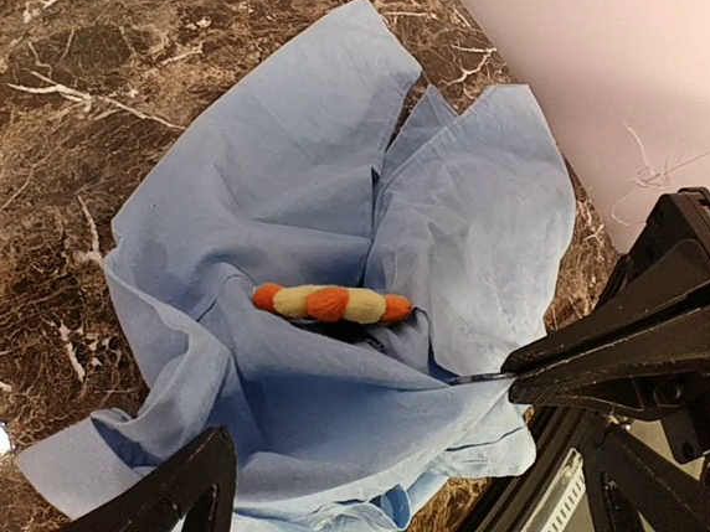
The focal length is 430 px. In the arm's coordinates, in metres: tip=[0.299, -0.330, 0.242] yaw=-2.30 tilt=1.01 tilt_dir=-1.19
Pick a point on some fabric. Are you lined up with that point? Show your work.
Fabric: at (282, 187)
Going straight down, the gripper lands at: (217, 425)
Error right in the picture: about 0.028 m
Error up in the picture: about 0.187 m
Picture right, in the arm's axes = (cos(yaw), sin(yaw)) = (cos(-2.30), sin(-2.30)) = (-0.666, -0.746)
Picture up, in the arm's axes = (-sin(yaw), cos(yaw)) = (0.746, -0.666)
Move = error right * picture right + error up * picture up = 0.028 * (-0.666, -0.746) + 0.187 * (0.746, -0.666) = (0.121, -0.145) m
New position = tip + move = (0.299, -0.330) + (0.121, -0.145) = (0.420, -0.475) m
Distance to move = sqrt(0.121^2 + (-0.145)^2) = 0.189 m
Lined up (within 0.02 m)? 0.189 >= 0.02, so no
